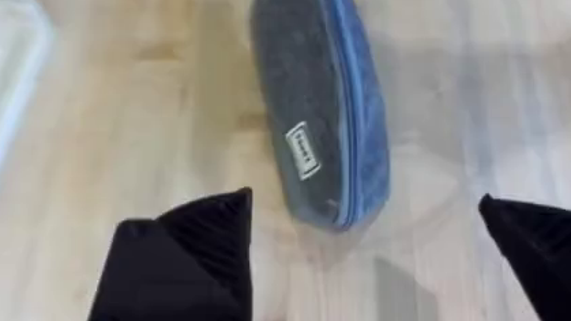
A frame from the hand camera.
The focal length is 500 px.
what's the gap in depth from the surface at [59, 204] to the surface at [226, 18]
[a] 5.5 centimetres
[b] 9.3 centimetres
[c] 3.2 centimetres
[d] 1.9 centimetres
[a] 5.5 centimetres

